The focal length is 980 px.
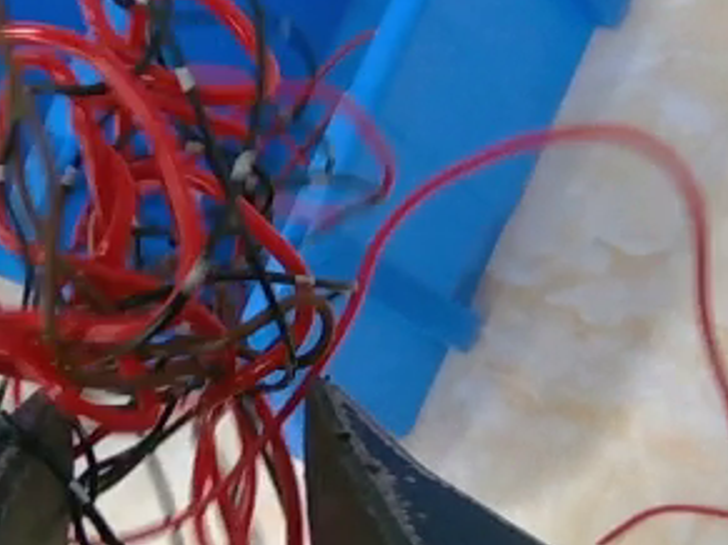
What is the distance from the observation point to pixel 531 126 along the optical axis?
15.06 inches

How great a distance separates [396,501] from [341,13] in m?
0.397

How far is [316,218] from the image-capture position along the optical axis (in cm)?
29.3

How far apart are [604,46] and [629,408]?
141 mm

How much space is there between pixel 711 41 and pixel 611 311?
104 mm

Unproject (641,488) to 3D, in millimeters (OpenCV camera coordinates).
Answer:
(88, 70, 331)

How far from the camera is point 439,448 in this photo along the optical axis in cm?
37.5

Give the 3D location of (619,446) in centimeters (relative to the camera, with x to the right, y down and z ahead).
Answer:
(8.3, 5.8, 34.0)

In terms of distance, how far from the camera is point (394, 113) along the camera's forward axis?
0.314 meters

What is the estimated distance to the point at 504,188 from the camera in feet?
1.250

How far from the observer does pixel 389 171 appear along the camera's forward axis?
32.1cm

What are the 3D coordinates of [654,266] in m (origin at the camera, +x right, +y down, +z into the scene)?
(0.098, -0.002, 0.354)

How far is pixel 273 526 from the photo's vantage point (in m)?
0.400

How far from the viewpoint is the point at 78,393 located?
0.139 m

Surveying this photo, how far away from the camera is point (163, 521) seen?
0.425m

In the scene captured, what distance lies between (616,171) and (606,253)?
0.104 feet

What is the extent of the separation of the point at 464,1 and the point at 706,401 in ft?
0.491
